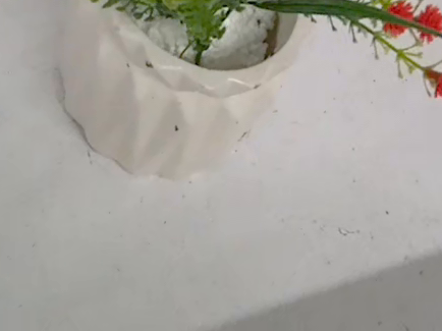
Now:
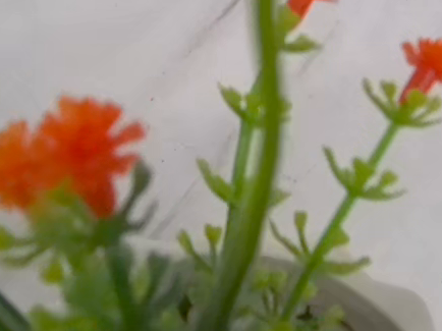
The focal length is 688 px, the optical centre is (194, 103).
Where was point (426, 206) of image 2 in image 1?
out of view
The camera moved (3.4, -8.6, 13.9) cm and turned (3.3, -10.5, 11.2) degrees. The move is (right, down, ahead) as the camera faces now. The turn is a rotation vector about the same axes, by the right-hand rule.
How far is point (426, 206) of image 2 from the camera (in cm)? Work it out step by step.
In image 1: out of view, so can't triangulate
Depth by eye ≈ 21.1 cm
